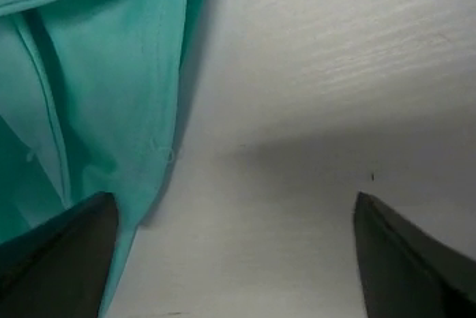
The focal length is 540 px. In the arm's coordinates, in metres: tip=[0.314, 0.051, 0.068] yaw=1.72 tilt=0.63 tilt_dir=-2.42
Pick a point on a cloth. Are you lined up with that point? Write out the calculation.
Cloth: pixel (10, 2)
Where the gripper would land, going straight down: (297, 140)
Offset right in the picture ≈ -0.084 m
Offset up in the picture ≈ 0.050 m
Picture right, in the arm's axes = (cos(yaw), sin(yaw)) = (cos(1.72), sin(1.72)) = (-0.149, 0.989)
Picture up, in the arm's axes = (-sin(yaw), cos(yaw)) = (-0.989, -0.149)
Move = offset right * picture right + offset up * picture up = -0.084 * (-0.149, 0.989) + 0.050 * (-0.989, -0.149) = (-0.037, -0.091) m
Target = tip + move = (0.314, 0.051) + (-0.037, -0.091) = (0.277, -0.040) m
Length of the move = sqrt((-0.037)^2 + (-0.091)^2) = 0.098 m
Lined up (within 0.02 m)? 0.098 >= 0.02, so no
